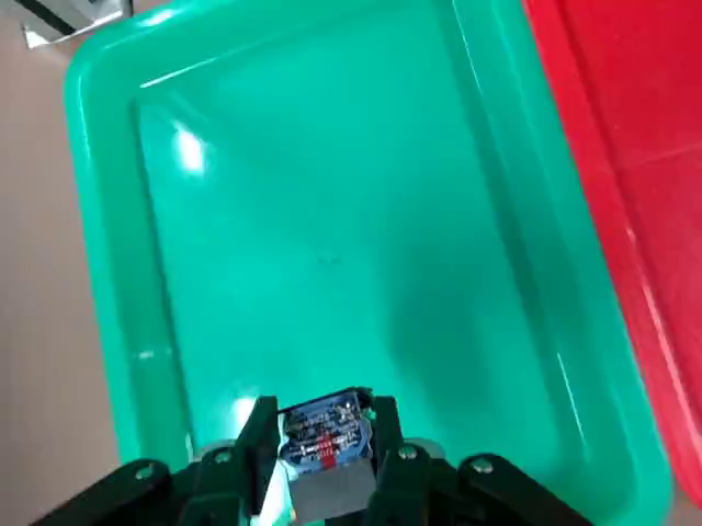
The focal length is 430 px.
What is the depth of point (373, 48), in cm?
25.1
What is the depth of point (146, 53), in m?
0.26
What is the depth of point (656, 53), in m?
0.22
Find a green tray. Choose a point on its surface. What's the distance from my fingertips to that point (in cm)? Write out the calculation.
Where the fingertips would meet: at (329, 413), depth: about 15.6 cm
Green tray: at (330, 241), depth: about 24.6 cm
Forward = object depth - fingertip depth = 24.6 - 15.6 = 9.0 cm
Right of the fingertips: about -0.4 cm
Down from the fingertips: about -6.8 cm
Total distance = sqrt(forward^2 + right^2 + down^2) = sqrt(9.0^2 + (-0.4)^2 + (-6.8)^2) = 11.3 cm
